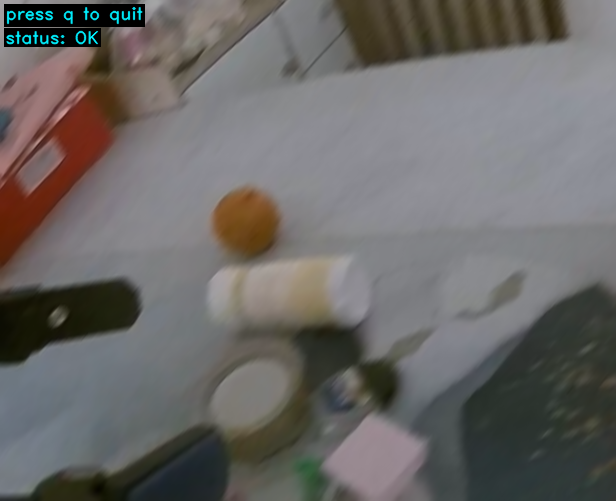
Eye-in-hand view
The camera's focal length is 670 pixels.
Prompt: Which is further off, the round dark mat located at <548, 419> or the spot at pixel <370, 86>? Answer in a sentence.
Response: The spot at pixel <370, 86> is farther.

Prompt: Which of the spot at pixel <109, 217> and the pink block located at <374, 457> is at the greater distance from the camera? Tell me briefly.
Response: Probably the spot at pixel <109, 217>.

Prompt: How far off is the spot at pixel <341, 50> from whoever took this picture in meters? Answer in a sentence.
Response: Its depth is about 1.319 m.

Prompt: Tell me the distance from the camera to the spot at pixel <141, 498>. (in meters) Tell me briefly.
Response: Depth: 0.100 m.

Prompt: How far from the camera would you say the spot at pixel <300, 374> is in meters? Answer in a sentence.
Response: That's 0.391 m.

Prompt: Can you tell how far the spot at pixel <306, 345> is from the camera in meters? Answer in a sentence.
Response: That's 0.443 m.

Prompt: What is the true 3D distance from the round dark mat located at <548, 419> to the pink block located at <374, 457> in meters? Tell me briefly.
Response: Close to 0.091 m.

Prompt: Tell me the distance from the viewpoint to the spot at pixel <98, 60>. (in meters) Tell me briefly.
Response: 1.052 m from the camera.

